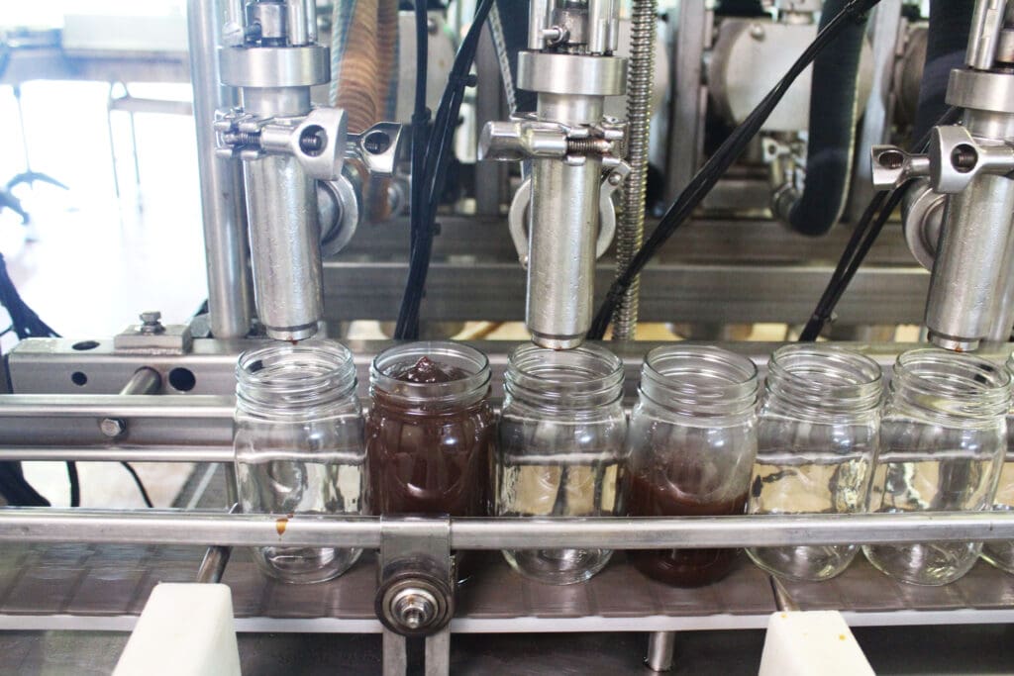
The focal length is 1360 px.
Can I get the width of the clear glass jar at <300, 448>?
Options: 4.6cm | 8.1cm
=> 8.1cm
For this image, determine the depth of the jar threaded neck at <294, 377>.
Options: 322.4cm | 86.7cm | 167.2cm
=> 86.7cm
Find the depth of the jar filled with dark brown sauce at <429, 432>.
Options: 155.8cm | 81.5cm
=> 81.5cm
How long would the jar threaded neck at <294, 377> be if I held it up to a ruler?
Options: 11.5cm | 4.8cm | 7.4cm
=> 7.4cm
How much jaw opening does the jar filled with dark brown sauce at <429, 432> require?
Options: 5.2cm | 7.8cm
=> 7.8cm
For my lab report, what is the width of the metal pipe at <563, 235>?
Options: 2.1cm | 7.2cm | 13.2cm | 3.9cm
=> 3.9cm
